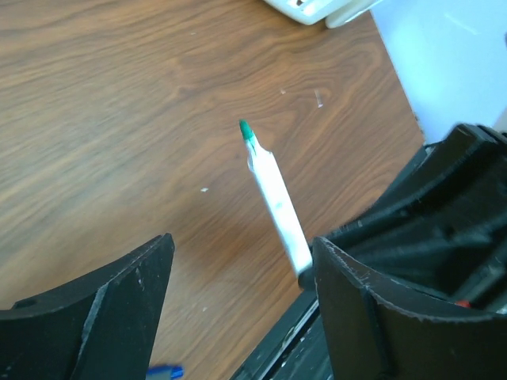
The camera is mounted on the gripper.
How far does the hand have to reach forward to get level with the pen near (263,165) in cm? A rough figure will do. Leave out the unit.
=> 2
